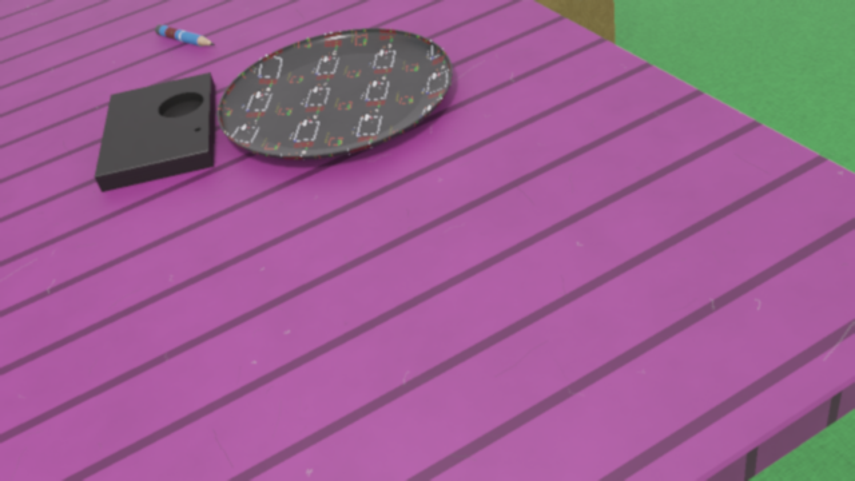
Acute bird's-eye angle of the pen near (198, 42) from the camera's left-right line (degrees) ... 37 degrees
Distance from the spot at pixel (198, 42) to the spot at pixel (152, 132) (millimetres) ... 173 mm
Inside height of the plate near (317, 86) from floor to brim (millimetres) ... 12 mm
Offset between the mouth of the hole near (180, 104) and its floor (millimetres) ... 9 mm
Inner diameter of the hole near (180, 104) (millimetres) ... 40 mm
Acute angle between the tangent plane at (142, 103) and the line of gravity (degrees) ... 90 degrees
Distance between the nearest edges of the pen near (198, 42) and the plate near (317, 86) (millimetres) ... 82 mm
